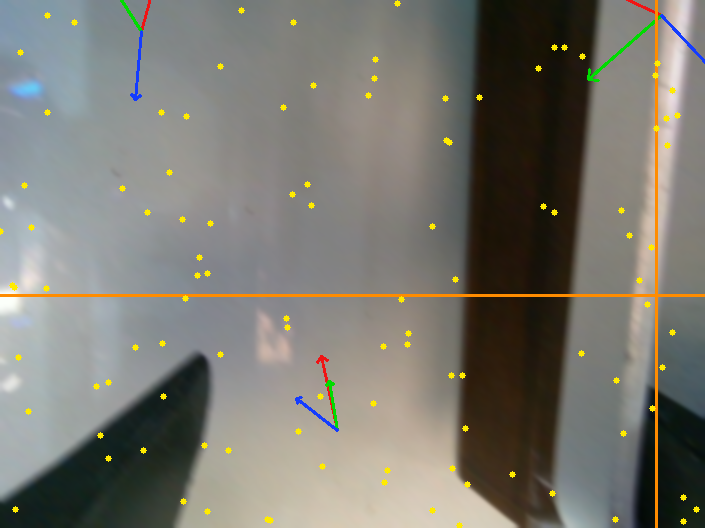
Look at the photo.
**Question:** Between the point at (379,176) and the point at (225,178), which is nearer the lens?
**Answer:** The point at (225,178).

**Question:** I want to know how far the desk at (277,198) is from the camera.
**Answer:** 0.20 m.

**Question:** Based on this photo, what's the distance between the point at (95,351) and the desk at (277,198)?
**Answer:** 0.10 m.

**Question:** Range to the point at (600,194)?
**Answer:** 0.08 m.

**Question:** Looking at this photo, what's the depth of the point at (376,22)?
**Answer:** 0.22 m.

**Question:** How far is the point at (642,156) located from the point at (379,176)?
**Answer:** 0.16 m.

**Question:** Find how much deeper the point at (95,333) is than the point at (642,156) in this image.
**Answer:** 0.11 m.

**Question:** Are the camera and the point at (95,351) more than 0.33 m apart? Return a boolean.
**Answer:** False

